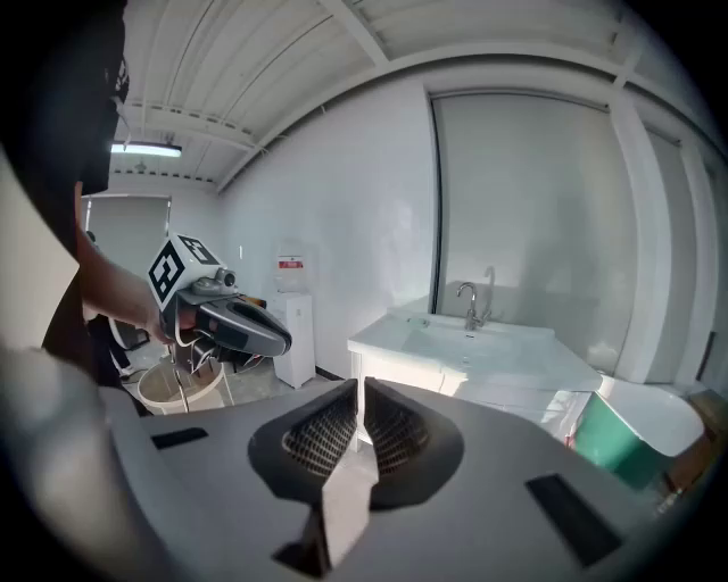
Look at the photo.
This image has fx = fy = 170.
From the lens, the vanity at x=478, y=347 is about 72 cm away.
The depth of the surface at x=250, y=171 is 192 cm.
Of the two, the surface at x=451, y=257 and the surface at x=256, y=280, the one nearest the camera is the surface at x=451, y=257.
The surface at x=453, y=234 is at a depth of 97 cm.
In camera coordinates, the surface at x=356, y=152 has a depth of 108 cm.
